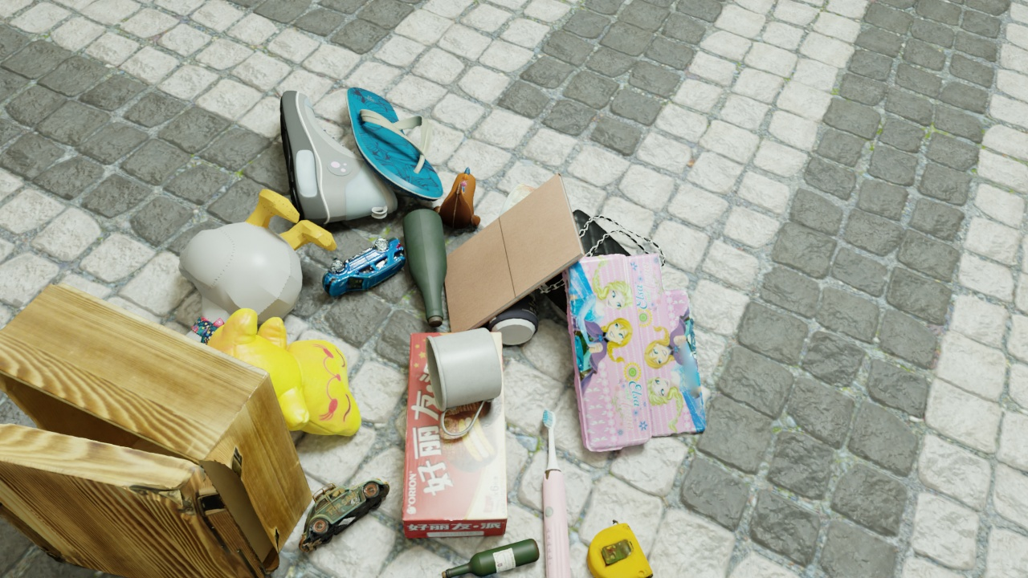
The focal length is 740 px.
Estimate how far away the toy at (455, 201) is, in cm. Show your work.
Edge pixels: (467, 168), (467, 227)
Physical size ≈ 8.5 cm
Size in the image = 227 - 168 = 59 px
Distance from the camera = focal length × physical size / size in the image = 740 × 8.5 / 59 = 106.6 cm
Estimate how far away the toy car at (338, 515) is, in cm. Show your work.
Edge pixels: (299, 546), (388, 483)
Physical size ≈ 11.8 cm
Size in the image = √((388 - 299)² + (546 - 483)²) = 109 px
Distance from the camera = focal length × physical size / size in the image = 740 × 11.8 / 109 = 80.1 cm
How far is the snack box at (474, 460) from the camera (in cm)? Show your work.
Edge pixels: (448, 333), (453, 537)
Physical size ≈ 23.6 cm
Size in the image = √((453 - 448)² + (537 - 333)²) = 204 px
Distance from the camera = focal length × physical size / size in the image = 740 × 23.6 / 204 = 85.6 cm
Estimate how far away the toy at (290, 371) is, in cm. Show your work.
Edge pixels: (237, 310), (355, 434)
Physical size ≈ 19.1 cm
Size in the image = √((355 - 237)² + (434 - 310)²) = 171 px
Distance from the camera = focal length × physical size / size in the image = 740 × 19.1 / 171 = 82.7 cm
